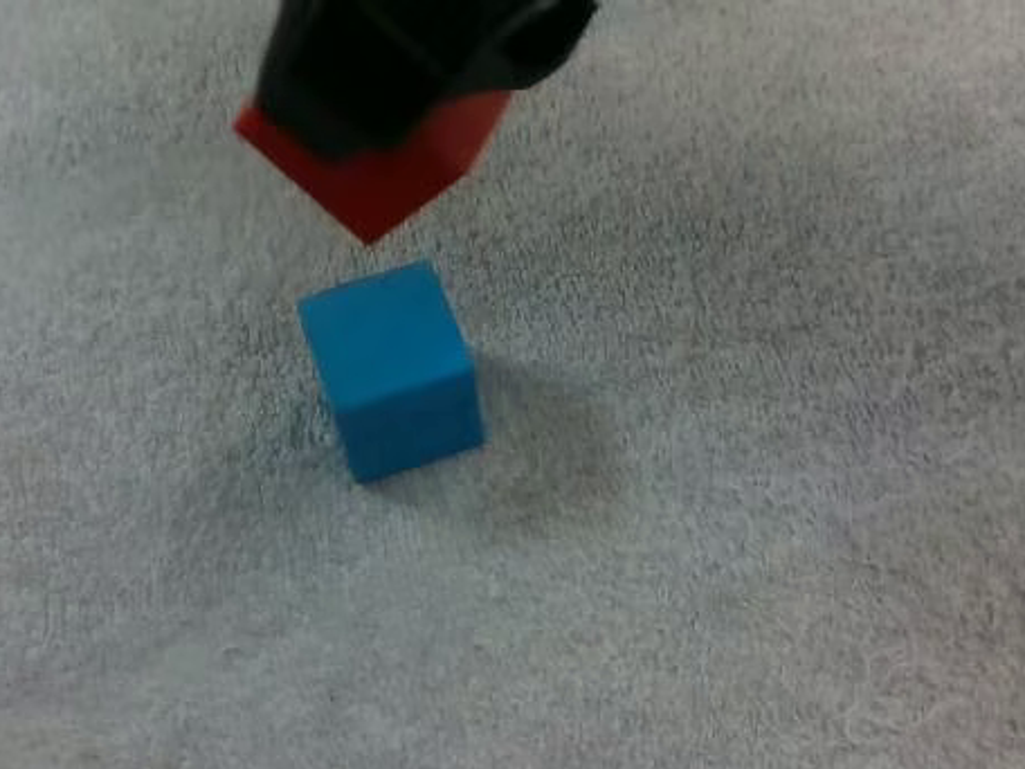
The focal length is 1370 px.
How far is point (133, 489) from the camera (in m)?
0.378
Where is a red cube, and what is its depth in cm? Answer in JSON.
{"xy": [376, 169], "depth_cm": 28.6}
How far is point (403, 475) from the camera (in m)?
0.375
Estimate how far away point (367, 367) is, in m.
0.346
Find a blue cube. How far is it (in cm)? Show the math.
Location: (392, 367)
Edge pixels: (365, 278), (426, 461)
Apparent size = sqrt((426 - 365)^2 + (461 - 278)^2) = 193 px
True size: about 5.1 cm
Depth = focal length * true size / apparent size = 1370 * 5.1 / 193 = 36.2 cm
